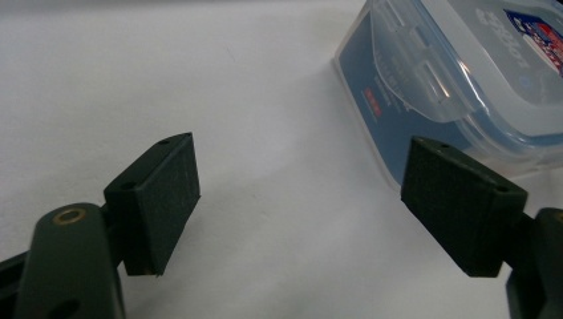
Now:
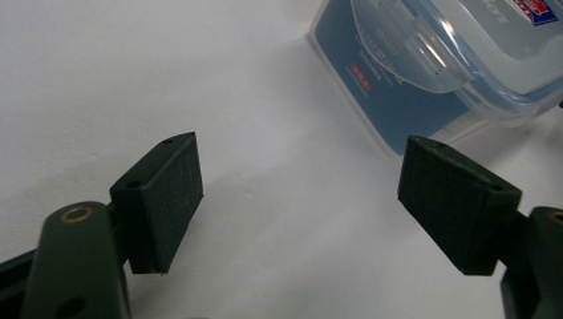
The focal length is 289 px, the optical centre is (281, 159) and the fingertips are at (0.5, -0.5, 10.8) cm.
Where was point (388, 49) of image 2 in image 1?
[400, 77]
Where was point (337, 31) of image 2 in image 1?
[358, 57]
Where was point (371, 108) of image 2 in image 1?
[378, 133]
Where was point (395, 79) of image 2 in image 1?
[403, 106]
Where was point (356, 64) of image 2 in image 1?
[370, 89]
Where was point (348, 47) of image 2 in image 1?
[365, 72]
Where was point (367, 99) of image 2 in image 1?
[376, 124]
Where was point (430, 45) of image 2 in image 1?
[437, 75]
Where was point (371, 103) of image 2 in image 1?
[379, 128]
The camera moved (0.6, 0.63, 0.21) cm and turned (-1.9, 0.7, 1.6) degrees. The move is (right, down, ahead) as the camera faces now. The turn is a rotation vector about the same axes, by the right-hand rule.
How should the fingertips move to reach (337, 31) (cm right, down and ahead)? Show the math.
In image 1: (358, 57)
Lens distortion: small, but the parallax is too slight for a reliable depth
Depth by eye ≈ 17.3 cm
Right of the camera = (x − centre x) × depth ÷ focal length = (337 − 281) × 17.3 ÷ 289 = 3.4 cm
Down from the camera = (y − centre y) × depth ÷ focal length = (31 − 159) × 17.3 ÷ 289 = -7.7 cm
Offset = (right, down, depth) − fingertips = (3.4, -7.7, 17.3) − (0.5, -0.5, 10.8) = (2.9, -7.2, 6.5) cm
Would the fingertips close on that exact spot? no
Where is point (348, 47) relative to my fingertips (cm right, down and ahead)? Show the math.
In image 1: (365, 72)
Lens distortion: small, but the parallax is too slight for a reliable depth
Depth by eye ≈ 17.1 cm
Right of the camera = (x − centre x) × depth ÷ focal length = (348 − 281) × 17.1 ÷ 289 = 4.0 cm
Down from the camera = (y − centre y) × depth ÷ focal length = (47 − 159) × 17.1 ÷ 289 = -6.6 cm
Offset = (right, down, depth) − fingertips = (4.0, -6.6, 17.1) − (0.5, -0.5, 10.8) = (3.5, -6.1, 6.3) cm
Would the fingertips close on that exact spot? no
